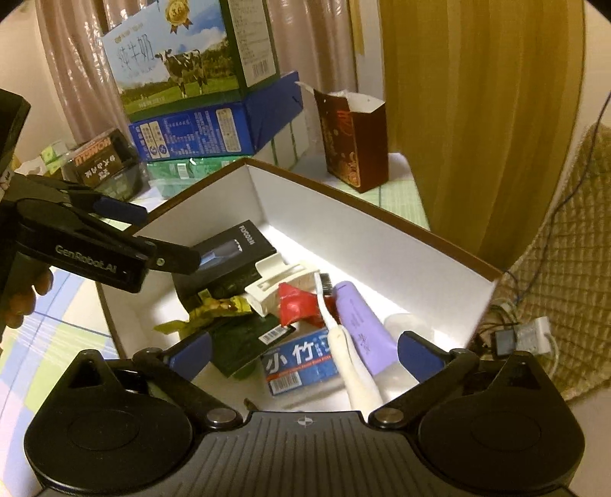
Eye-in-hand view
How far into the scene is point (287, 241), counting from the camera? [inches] Point (287, 241) sits about 16.3 inches away.
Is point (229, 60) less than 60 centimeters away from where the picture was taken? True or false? true
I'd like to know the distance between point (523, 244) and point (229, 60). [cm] About 76.6 centimeters, straight-line.
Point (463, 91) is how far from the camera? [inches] 13.6 inches from the camera.
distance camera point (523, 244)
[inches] The camera is 23.1 inches from point (523, 244).
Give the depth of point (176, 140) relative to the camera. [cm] It's about 44.0 centimeters away.
